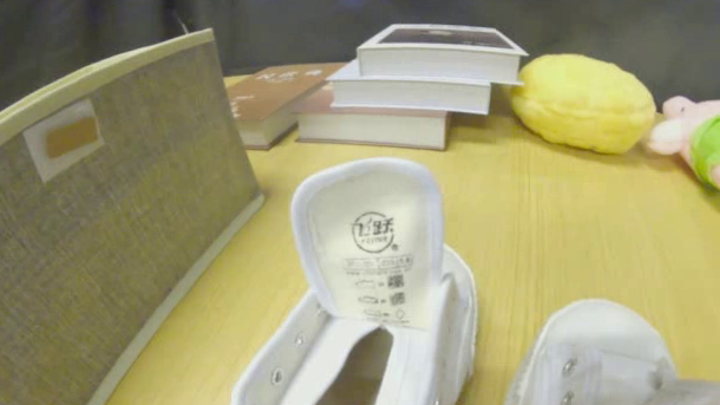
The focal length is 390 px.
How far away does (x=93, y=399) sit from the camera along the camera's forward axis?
16.5 cm

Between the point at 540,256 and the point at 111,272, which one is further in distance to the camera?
the point at 540,256

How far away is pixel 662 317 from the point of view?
0.608 feet

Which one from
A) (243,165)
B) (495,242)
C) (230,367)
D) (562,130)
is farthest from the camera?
(562,130)

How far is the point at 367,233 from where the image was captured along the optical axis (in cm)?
13.3

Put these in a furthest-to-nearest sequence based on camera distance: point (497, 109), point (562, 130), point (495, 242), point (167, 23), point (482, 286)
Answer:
point (167, 23)
point (497, 109)
point (562, 130)
point (495, 242)
point (482, 286)

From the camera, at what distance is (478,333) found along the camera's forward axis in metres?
0.20

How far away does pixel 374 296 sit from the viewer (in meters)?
0.14

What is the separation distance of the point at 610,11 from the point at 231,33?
0.90 meters

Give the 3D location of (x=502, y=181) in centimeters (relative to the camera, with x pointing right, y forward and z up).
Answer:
(12.8, 33.7, 2.6)

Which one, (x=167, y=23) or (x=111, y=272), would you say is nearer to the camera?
(x=111, y=272)

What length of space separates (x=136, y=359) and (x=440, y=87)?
0.38 meters

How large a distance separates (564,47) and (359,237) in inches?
30.96

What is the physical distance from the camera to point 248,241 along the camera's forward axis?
0.29m

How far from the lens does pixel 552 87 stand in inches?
14.06

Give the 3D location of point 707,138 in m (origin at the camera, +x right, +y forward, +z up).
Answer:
(0.358, 0.285, 0.105)

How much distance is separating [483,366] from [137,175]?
23.9cm

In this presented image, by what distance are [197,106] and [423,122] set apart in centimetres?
22.2

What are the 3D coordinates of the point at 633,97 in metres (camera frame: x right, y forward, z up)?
(0.278, 0.325, 0.146)

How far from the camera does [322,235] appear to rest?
135 millimetres

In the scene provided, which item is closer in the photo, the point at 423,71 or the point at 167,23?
the point at 423,71

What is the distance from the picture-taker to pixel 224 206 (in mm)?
297

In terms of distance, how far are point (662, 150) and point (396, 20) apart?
2.165 feet
